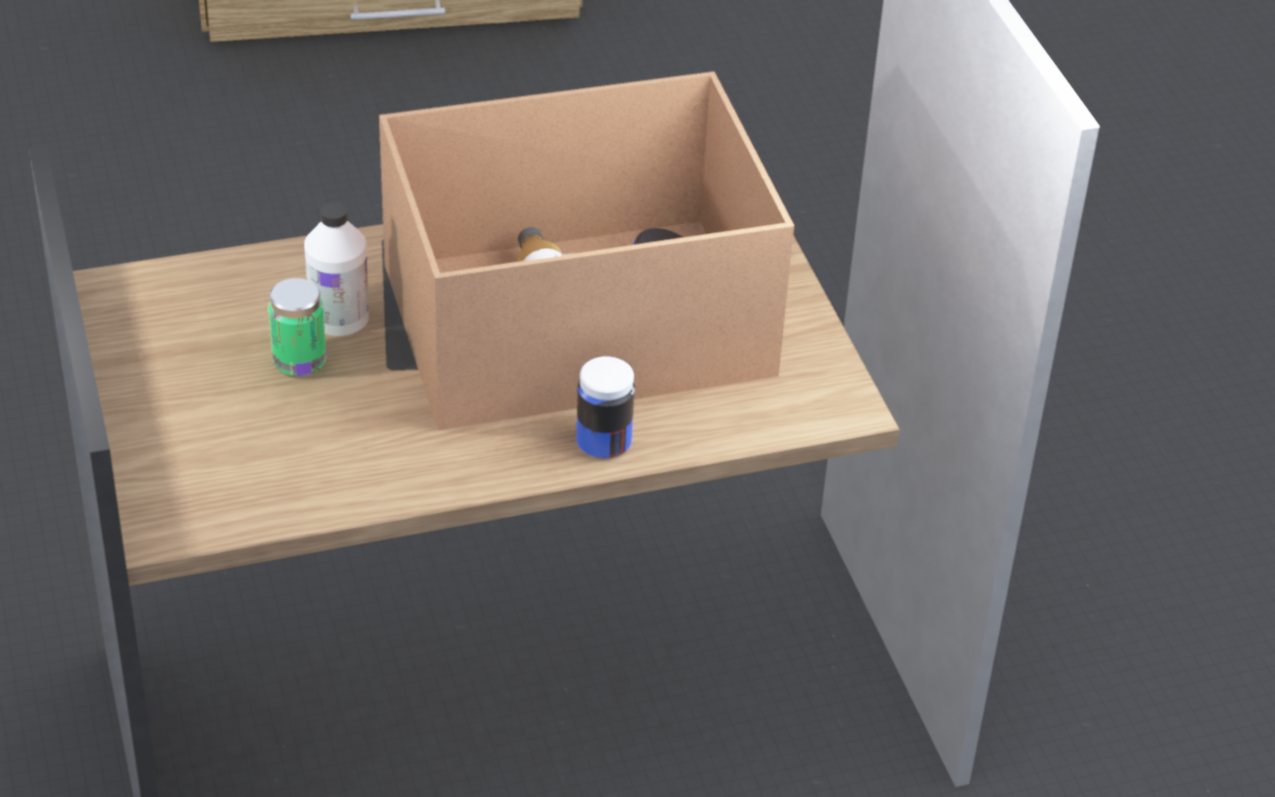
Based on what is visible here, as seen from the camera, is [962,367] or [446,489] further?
[962,367]

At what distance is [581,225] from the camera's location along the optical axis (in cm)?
305.7

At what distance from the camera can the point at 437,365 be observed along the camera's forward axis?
9.008 feet

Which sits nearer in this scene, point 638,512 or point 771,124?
point 638,512

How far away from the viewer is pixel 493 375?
2778mm

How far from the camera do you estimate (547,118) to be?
115.55 inches

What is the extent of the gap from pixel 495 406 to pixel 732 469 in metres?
0.273

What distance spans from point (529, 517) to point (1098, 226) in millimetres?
1181

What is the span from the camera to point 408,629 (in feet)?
11.456

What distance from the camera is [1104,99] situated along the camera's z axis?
14.774ft

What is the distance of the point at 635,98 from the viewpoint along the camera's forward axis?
2.951m

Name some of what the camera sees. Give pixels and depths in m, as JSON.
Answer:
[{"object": "jar", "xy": [605, 407], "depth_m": 2.730}]

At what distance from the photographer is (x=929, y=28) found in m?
2.964

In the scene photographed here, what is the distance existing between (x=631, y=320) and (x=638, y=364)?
6.8 cm

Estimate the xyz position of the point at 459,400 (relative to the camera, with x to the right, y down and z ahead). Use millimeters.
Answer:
(-197, 3, 2790)

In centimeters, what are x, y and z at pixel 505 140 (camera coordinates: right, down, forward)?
(-15.4, -30.0, 294.0)

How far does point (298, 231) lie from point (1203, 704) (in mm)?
1651

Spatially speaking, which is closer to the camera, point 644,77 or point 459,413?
point 459,413
